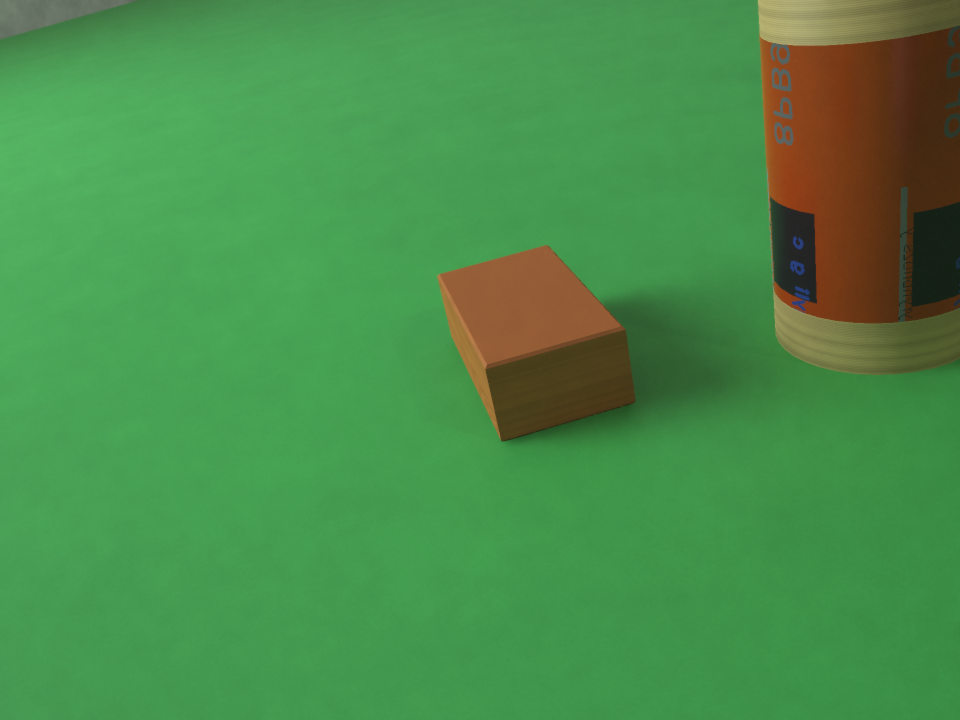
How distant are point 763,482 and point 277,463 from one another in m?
0.130

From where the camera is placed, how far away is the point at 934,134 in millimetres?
203

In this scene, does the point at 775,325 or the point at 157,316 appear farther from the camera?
the point at 157,316

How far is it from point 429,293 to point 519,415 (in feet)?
0.374

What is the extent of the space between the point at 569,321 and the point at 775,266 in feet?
0.192

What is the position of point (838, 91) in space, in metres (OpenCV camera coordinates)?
(0.081, -0.060, 0.204)

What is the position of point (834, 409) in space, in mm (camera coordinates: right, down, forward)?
(88, 12, 223)

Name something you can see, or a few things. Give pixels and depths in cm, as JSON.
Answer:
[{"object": "block", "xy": [536, 342], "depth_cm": 23.5}]

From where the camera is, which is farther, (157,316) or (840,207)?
(157,316)

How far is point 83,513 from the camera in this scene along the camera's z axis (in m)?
0.250

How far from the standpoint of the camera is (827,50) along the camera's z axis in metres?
0.201

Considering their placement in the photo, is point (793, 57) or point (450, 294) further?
point (450, 294)

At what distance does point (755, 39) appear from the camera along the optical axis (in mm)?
620

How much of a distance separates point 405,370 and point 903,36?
0.542 ft

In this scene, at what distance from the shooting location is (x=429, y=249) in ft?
1.252

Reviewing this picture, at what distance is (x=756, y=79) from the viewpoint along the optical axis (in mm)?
524

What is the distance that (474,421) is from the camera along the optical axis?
0.252 metres

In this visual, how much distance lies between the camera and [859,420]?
217 mm
